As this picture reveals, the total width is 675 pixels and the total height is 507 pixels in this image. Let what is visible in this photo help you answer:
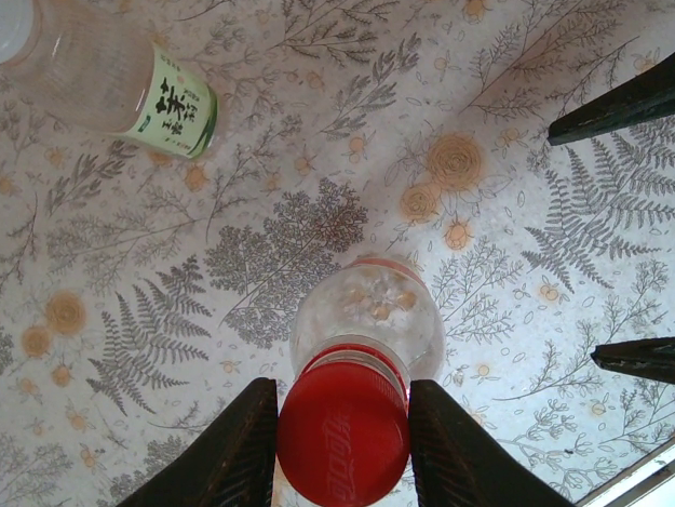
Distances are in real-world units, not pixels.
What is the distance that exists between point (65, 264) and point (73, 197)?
61 mm

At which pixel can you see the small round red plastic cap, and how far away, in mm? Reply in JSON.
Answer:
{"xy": [342, 448], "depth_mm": 85}

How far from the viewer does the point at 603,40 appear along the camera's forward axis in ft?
1.011

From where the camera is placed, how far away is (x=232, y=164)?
35.1 centimetres

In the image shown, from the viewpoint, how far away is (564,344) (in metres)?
0.320

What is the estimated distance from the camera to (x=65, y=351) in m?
0.380

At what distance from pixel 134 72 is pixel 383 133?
182 mm

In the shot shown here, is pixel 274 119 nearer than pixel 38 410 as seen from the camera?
Yes

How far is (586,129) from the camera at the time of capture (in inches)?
5.42

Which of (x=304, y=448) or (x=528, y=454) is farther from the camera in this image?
(x=528, y=454)

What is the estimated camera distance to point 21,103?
0.376 m

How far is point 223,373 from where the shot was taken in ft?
1.179

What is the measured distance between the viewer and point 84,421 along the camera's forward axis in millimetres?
380

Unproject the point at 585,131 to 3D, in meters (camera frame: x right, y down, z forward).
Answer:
(0.083, -0.041, 0.140)

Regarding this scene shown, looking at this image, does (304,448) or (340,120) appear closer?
(304,448)

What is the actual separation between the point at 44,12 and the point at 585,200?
346 mm

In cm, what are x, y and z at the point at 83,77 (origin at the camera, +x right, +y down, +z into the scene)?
(-12.3, -8.5, 20.2)

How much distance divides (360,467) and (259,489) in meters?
0.020
